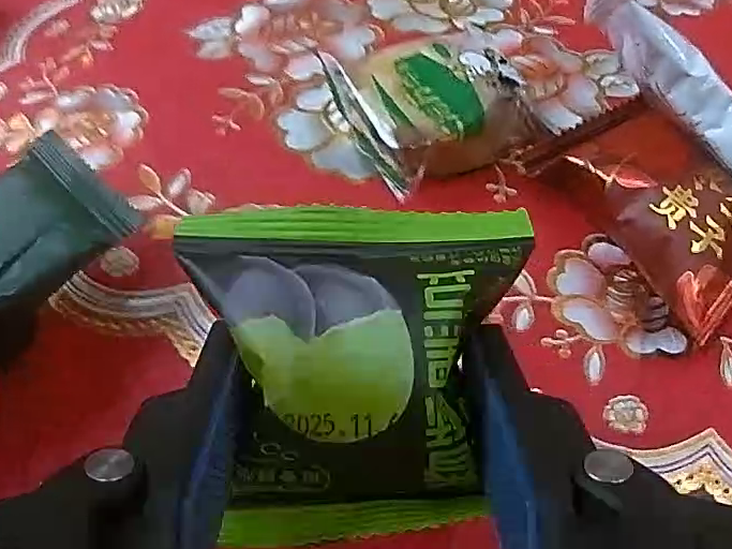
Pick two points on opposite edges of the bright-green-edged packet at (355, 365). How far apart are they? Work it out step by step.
True span ≈ 5.0 cm
Edge pixels: (352, 208), (358, 501)
Span in pixels = √((358 - 352)² + (501 - 208)²) = 293 px
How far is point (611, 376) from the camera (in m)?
0.16
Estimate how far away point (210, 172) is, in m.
0.21
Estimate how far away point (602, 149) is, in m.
0.18
